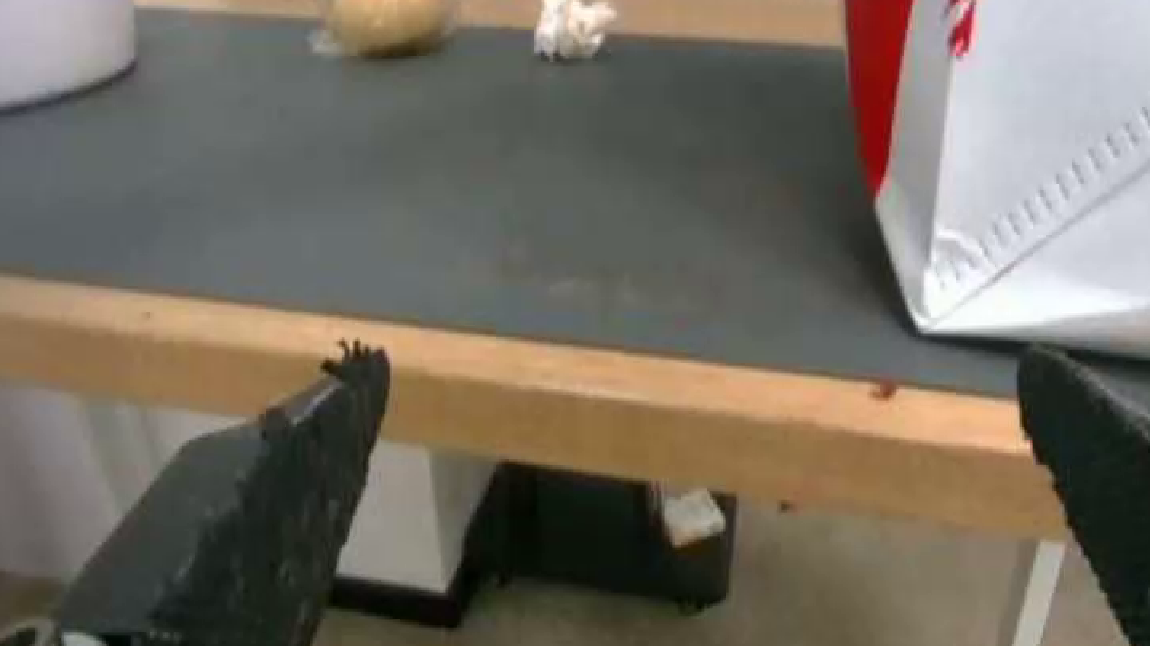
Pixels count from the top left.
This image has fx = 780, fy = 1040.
[request] What's the z-distance of the white tissue at column 571, row 26 from the camera (cm)?
[reply] ~53.5 centimeters
[request] How much jaw opening does the white tissue at column 571, row 26 require (cm)?
[reply] ~4.4 centimeters
[request] What's the depth of the bag at column 1131, row 13 in this frame (cm)?
[reply] ~20.5 centimeters
